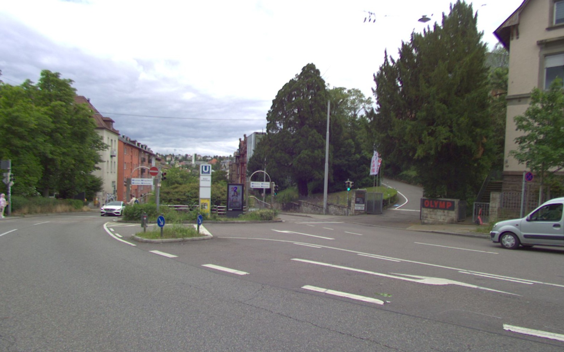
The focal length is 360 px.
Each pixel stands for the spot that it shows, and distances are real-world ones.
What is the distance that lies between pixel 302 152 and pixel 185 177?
65.8 feet

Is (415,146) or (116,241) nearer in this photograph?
(116,241)

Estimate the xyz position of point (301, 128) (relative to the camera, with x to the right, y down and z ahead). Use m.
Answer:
(2.86, -6.80, 52.71)

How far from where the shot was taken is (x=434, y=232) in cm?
1866

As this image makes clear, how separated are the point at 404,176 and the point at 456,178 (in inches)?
1351

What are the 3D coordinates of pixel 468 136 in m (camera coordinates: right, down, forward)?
(10.50, -2.14, 20.67)

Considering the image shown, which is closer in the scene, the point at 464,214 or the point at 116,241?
the point at 116,241

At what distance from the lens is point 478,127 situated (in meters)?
21.3

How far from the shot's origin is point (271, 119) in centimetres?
5237

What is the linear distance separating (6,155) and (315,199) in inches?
1487

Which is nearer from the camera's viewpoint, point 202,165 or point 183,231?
point 183,231

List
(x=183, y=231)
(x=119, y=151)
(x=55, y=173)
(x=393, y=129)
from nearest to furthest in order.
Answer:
(x=183, y=231) → (x=393, y=129) → (x=55, y=173) → (x=119, y=151)

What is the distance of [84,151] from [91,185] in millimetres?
17174

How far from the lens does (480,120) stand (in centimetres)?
2067

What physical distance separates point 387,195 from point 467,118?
730 inches

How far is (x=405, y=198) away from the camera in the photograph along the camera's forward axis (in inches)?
1629

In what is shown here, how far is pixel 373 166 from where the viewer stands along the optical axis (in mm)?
48667

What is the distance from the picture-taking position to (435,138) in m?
21.5

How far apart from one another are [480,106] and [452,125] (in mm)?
3278

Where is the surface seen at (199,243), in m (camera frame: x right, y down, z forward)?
(-2.81, 2.21, 11.98)

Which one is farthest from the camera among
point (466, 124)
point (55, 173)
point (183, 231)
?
point (55, 173)

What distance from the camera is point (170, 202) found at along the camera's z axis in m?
28.1

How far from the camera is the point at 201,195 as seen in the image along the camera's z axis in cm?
2919
